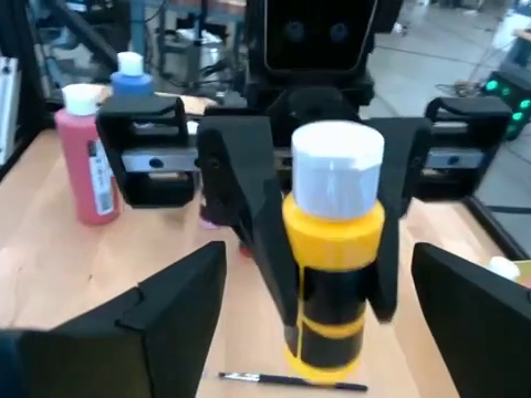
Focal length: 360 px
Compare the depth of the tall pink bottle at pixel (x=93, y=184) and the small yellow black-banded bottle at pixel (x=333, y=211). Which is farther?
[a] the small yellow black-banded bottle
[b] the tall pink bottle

b

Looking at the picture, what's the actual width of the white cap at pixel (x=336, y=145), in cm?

2.4 centimeters

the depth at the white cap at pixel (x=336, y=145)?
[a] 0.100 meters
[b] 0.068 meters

a

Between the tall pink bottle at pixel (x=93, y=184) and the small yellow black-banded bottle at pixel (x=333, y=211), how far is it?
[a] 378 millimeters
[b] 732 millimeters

a

